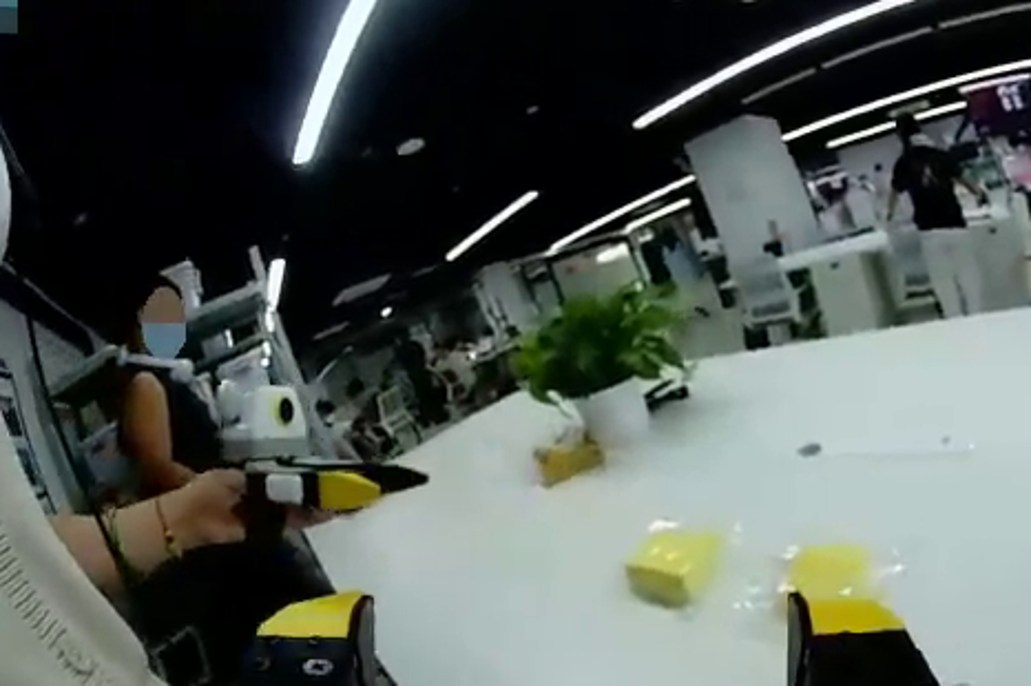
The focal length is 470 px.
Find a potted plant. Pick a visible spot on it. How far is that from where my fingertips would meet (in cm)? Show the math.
Where the fingertips would meet: at (618, 585), depth ≈ 12.8 cm
Potted plant: at (607, 341), depth ≈ 93.0 cm
Forward = object depth - fingertip depth = 93.0 - 12.8 = 80.2 cm
Right of the fingertips ≈ 4.4 cm
Down from the fingertips ≈ -16.1 cm
Distance = √(forward² + right² + down²) = √(80.2² + 4.4² + (-16.1)²) = 81.9 cm
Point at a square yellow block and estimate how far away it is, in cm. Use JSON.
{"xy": [671, 569], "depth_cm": 45.3}
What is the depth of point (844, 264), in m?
2.786
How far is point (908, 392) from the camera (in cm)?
64.9
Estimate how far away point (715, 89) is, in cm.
439.1
